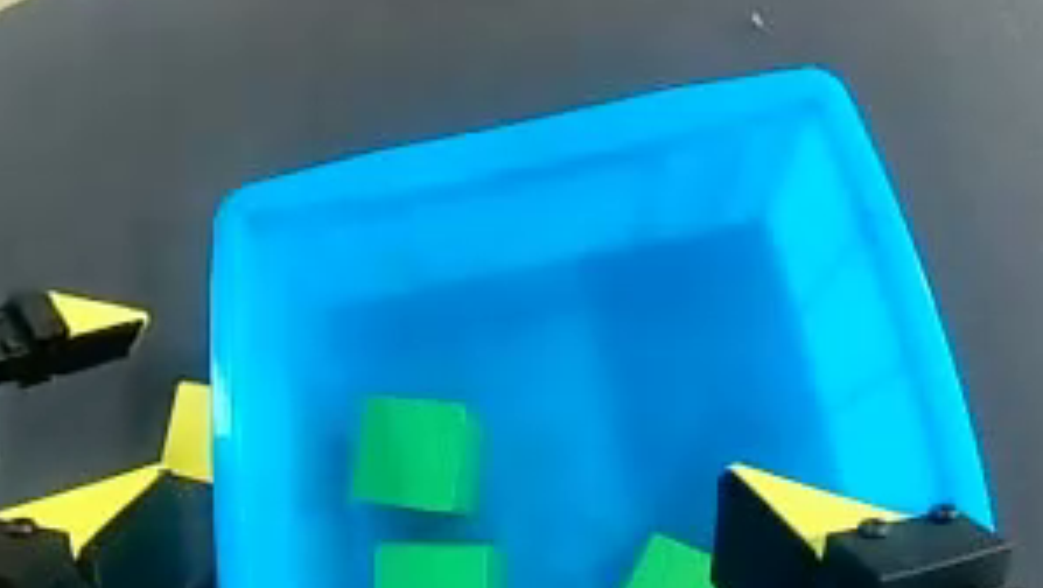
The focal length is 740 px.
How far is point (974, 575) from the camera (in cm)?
6.4
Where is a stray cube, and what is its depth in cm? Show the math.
Position in the image: (418, 456)
Edge pixels: (359, 446), (477, 462)
Apparent span = √((477 - 359)² + (462 - 446)²) = 119 px
Real span ≈ 3.2 cm
Distance from the camera = focal length × real span / apparent span = 740 × 3.2 / 119 = 19.9 cm
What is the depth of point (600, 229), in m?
0.22
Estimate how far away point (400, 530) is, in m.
0.21
